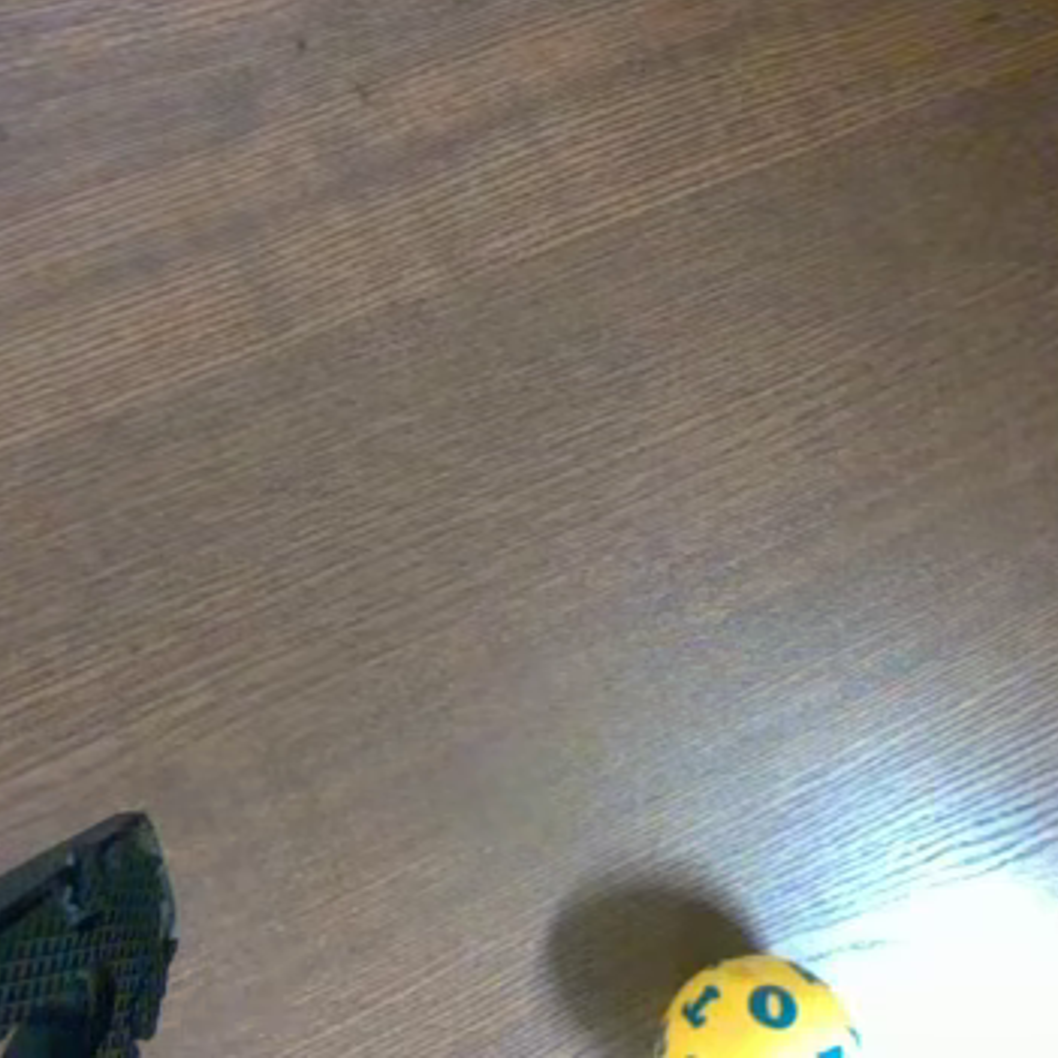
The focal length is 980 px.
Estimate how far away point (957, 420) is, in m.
0.371
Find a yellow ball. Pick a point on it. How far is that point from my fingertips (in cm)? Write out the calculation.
Where the fingertips would meet: pixel (634, 871), depth ≈ 9.5 cm
Yellow ball: pixel (755, 1011), depth ≈ 28.5 cm
Ahead = object depth - fingertip depth = 28.5 - 9.5 = 19.0 cm
Right of the fingertips ≈ 3.5 cm
Down from the fingertips ≈ 11.1 cm
Total distance = √(ahead² + right² + down²) = √(19.0² + 3.5² + 11.1²) = 22.3 cm
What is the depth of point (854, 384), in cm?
36.2
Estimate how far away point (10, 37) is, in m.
0.303
